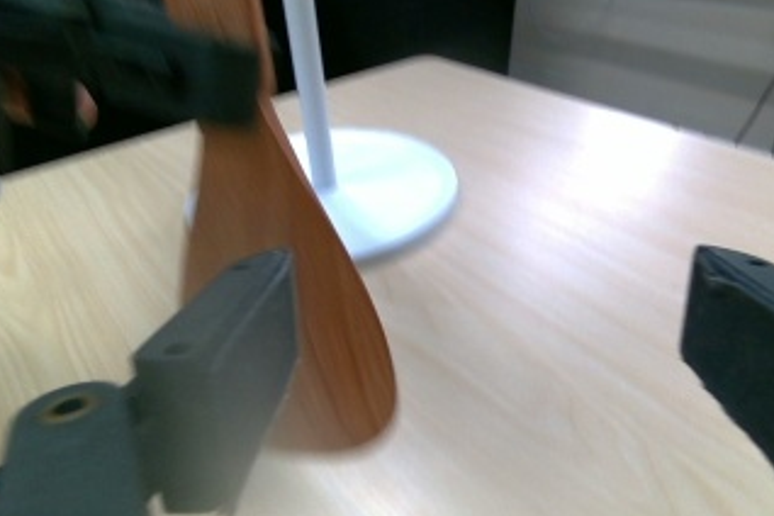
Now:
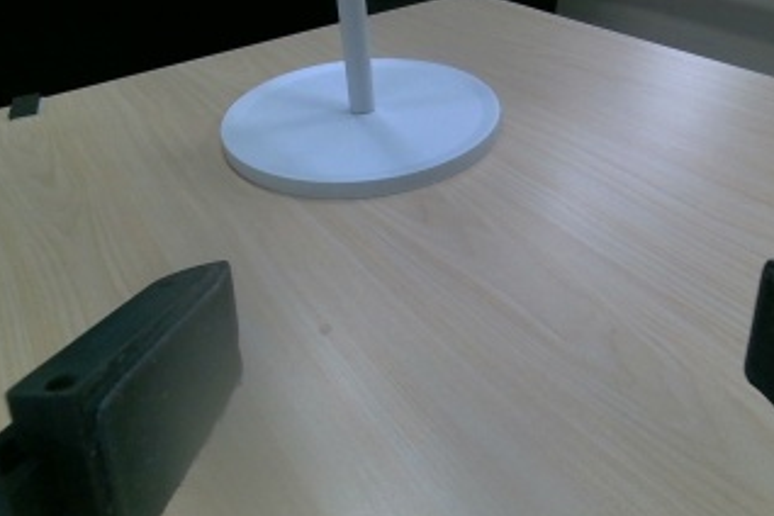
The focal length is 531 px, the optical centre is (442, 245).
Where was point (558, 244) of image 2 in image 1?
[516, 316]
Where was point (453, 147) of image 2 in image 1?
[413, 221]
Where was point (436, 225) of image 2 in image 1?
[400, 301]
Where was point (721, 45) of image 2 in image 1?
[664, 91]
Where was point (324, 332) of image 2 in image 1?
hidden
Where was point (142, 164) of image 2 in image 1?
[106, 248]
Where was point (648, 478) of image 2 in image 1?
out of view
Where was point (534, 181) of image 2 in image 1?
[491, 251]
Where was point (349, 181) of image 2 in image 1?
hidden
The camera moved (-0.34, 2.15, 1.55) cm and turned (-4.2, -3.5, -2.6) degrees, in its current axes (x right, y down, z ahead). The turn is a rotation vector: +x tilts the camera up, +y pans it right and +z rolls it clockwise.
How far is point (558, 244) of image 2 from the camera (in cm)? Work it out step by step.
Match in image 1: (516, 316)
Lens distortion: small
Corrected for the turn = (516, 316) rotated by (4.2, 3.5, 2.6) degrees = (546, 281)
Parallax in y = 281 - 244 = 37 px
Pixels from centre = 281 - 245 = 36 px
Depth = (focal length × move down - pixels from centre × move ahead) / parallax = (531 × 2.15 - 36 × 1.55) / 37 = (1141.65 - 55.8) / 37 = 1085.85 / 37 = 29.3 cm
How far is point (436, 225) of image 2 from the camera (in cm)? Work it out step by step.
Match in image 1: (400, 301)
Lens distortion: small
Corrected for the turn = (400, 301) rotated by (4.2, 3.5, 2.6) degrees = (431, 261)
Parallax in y = 261 - 225 = 36 px
Pixels from centre = 261 - 245 = 16 px
Depth = (focal length × move down - pixels from centre × move ahead) / parallax = (531 × 2.15 - 16 × 1.55) / 36 = (1141.65 - 24.8) / 36 = 1116.85 / 36 = 31.0 cm
